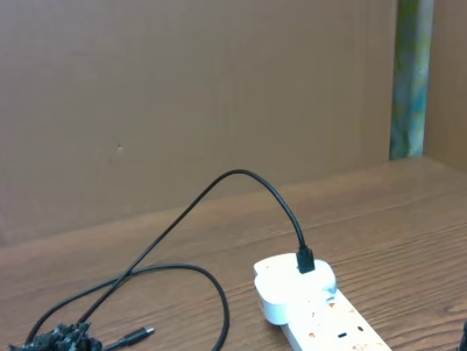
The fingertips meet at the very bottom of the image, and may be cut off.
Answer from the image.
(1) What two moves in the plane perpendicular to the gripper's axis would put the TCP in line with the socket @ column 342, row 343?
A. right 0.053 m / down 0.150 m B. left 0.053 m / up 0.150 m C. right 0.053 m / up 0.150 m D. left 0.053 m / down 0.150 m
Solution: A. right 0.053 m / down 0.150 m
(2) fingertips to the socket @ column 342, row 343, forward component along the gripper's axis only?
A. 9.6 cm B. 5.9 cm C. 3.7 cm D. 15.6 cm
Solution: D. 15.6 cm
